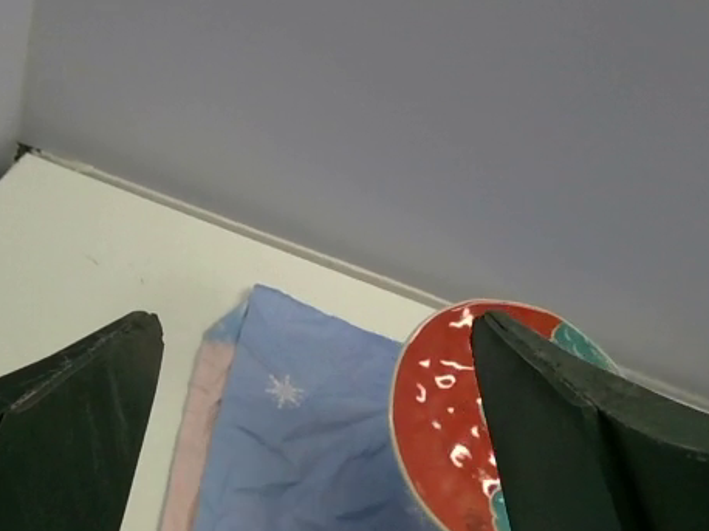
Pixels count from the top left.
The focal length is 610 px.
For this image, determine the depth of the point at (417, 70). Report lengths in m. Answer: roughly 0.652 metres
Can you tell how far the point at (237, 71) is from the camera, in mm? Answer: roughly 660 millimetres
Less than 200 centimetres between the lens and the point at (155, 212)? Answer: yes
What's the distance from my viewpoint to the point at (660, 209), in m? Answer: roughly 0.749 metres
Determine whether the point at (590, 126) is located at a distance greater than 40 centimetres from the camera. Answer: yes
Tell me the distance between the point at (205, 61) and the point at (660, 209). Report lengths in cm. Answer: roughly 57.0 centimetres
